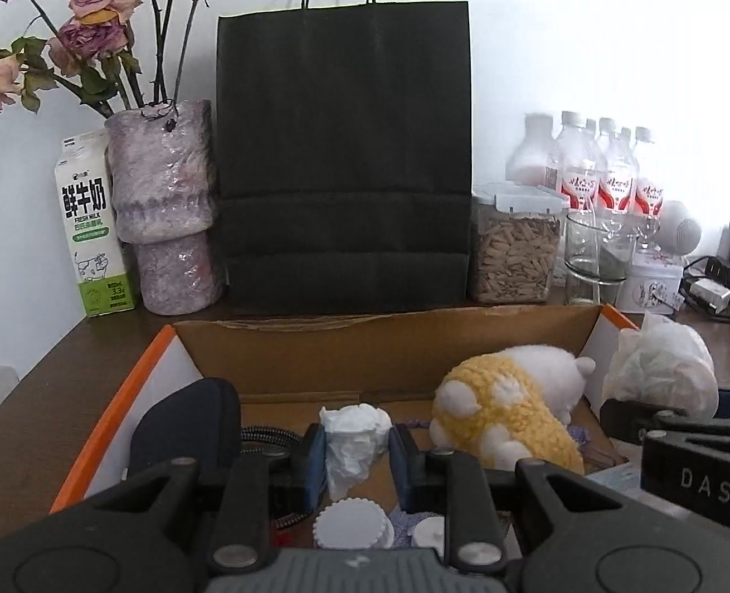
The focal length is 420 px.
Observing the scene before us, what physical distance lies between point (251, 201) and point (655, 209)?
0.520 m

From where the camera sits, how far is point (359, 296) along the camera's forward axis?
446mm

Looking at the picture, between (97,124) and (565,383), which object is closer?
(565,383)

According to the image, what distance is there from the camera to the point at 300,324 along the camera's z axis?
0.281 metres

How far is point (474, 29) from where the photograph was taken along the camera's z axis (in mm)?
432

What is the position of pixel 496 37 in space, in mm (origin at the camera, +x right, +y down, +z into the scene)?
(166, -332, 435)

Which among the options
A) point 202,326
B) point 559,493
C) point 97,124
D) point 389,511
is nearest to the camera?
point 559,493

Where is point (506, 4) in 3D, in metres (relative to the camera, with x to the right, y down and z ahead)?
(0.180, -0.378, 0.414)

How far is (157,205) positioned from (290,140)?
155 millimetres

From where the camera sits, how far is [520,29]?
428 mm

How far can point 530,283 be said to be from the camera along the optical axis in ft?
1.489

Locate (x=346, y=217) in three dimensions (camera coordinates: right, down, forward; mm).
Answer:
(-19, -81, 419)

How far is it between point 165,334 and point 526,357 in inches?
9.46

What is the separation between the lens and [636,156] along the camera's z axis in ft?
1.522

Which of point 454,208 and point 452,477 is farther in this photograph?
point 454,208

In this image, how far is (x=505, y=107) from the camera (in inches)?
18.71

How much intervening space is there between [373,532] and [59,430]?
0.276 m

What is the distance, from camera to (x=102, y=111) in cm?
36.3

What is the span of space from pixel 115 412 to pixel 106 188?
13.76 inches

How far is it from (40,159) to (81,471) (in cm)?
57.8

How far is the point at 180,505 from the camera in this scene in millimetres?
71

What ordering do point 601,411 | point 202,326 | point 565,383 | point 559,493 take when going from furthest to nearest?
point 202,326 > point 565,383 > point 601,411 > point 559,493

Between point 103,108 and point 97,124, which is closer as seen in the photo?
point 103,108
